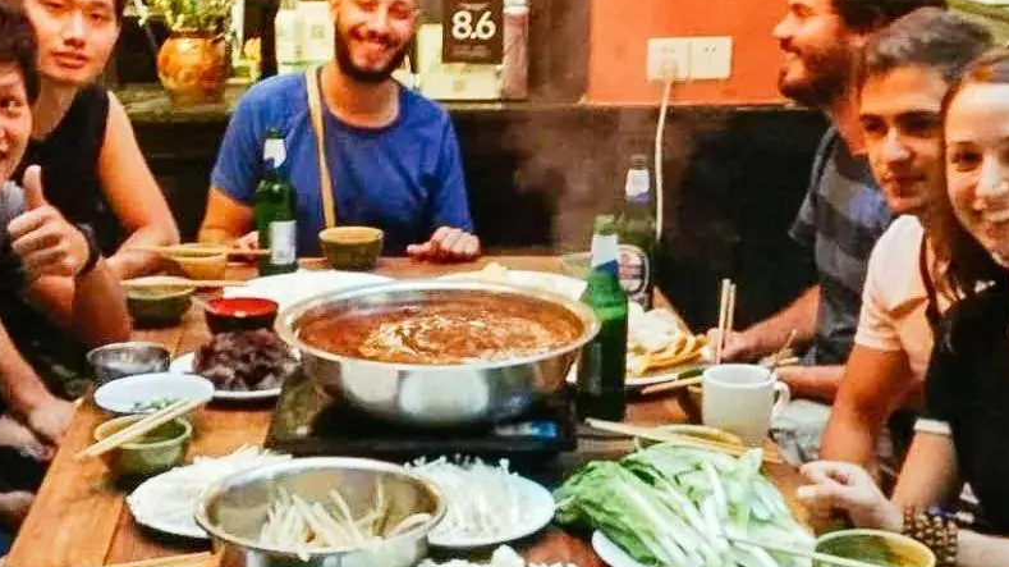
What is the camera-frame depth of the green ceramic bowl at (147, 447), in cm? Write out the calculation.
Opposite edges: (95, 431), (194, 431)
Real size across the line of sight ≈ 15.6 cm
Size in pixels = 194 - 95 = 99 px
Focal length ≈ 1450 px
Distance = focal length · real size / size in pixels = 1450 · 15.6 / 99 = 228.5 cm
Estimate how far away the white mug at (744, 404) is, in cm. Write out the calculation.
Opposite edges: (700, 402), (787, 402)
Real size across the line of sight ≈ 14.5 cm
Size in pixels = 787 - 700 = 87 px
Distance = focal length · real size / size in pixels = 1450 · 14.5 / 87 = 241.7 cm
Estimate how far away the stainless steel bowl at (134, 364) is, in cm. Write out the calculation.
Opposite edges: (89, 369), (168, 350)
Real size across the line of sight ≈ 15.9 cm
Size in pixels = √((168 - 89)² + (369 - 350)²) = 81 px
Distance = focal length · real size / size in pixels = 1450 · 15.9 / 81 = 284.6 cm
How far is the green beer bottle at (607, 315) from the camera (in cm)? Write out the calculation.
Opposite edges: (609, 217), (600, 418)
Real size across the line of sight ≈ 35.0 cm
Size in pixels = √((609 - 600)² + (418 - 217)²) = 201 px
Distance = focal length · real size / size in pixels = 1450 · 35.0 / 201 = 252.5 cm
